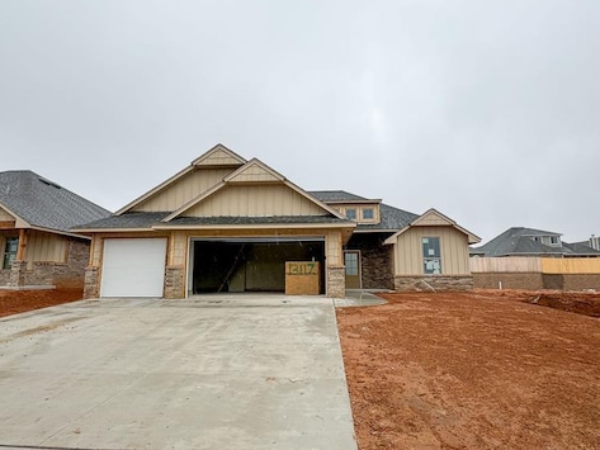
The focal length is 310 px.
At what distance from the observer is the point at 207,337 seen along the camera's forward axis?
22.5ft

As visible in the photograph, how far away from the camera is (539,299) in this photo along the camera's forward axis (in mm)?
12418

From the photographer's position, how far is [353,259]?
18966 mm

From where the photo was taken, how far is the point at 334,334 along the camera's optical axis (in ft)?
22.8

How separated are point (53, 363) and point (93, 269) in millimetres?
8844

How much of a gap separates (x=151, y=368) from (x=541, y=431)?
5.28 metres

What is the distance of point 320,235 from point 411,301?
4.41 m

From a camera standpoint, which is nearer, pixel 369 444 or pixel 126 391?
pixel 369 444

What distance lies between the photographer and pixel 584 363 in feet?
16.3

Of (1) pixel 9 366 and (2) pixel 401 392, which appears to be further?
(1) pixel 9 366

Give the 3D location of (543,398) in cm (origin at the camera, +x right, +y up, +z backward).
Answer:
(302, -217, -375)

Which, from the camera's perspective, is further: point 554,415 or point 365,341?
point 365,341

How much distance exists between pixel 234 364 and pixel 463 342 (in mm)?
4466

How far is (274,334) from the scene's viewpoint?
23.2 ft

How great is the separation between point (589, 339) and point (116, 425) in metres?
8.60

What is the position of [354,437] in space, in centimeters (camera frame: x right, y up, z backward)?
(54, -210, -301)

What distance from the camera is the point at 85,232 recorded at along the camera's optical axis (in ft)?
43.1

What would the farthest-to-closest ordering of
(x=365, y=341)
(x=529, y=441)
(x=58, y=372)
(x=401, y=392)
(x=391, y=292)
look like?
(x=391, y=292)
(x=365, y=341)
(x=58, y=372)
(x=401, y=392)
(x=529, y=441)

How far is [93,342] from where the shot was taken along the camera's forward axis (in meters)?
6.60

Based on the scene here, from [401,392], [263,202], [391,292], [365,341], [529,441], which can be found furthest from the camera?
[391,292]

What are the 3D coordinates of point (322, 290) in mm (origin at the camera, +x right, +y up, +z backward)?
(1143, -3352, -15542)

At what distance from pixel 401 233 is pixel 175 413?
15219mm

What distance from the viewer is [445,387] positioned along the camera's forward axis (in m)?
4.12
